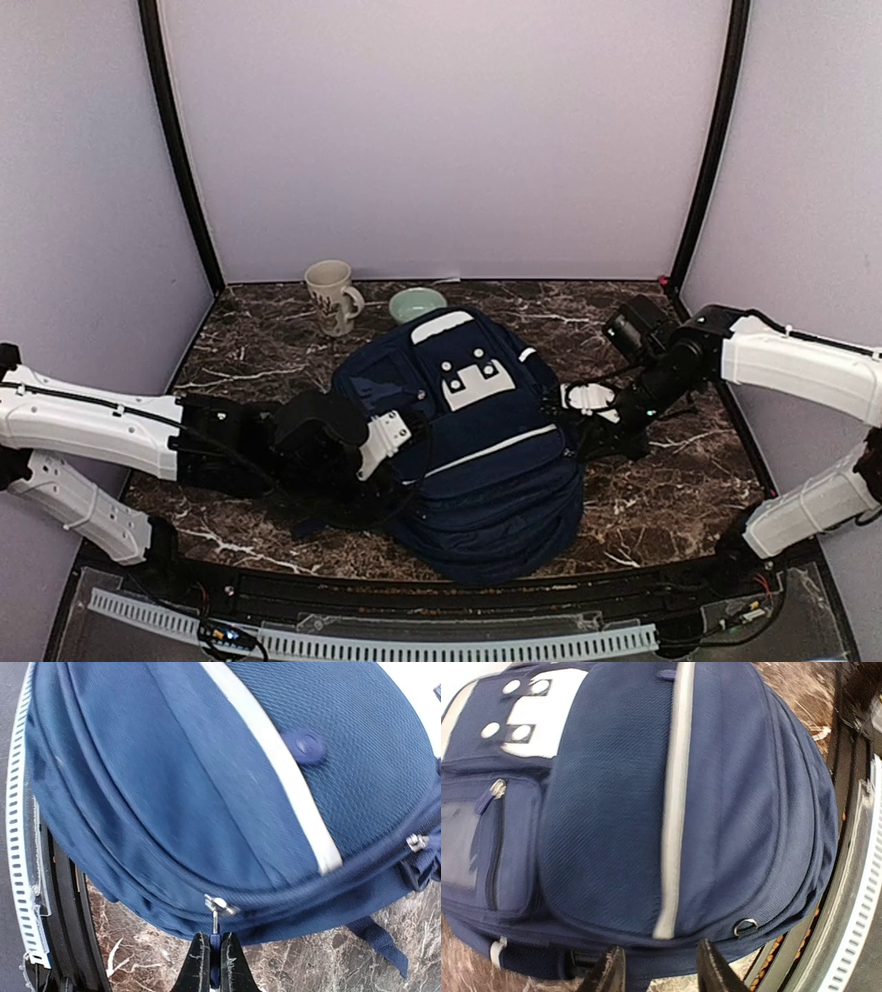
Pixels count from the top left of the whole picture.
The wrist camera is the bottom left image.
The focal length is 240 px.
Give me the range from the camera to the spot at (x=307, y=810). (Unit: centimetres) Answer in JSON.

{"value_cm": 8.5}

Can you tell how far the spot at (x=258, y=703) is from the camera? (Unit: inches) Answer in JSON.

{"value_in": 3.5}

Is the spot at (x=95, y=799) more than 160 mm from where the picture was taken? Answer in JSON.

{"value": false}

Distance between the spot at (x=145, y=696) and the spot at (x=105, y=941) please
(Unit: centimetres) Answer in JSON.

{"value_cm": 22.2}

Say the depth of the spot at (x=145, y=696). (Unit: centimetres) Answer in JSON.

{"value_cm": 10.1}

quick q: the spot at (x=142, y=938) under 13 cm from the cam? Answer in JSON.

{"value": false}

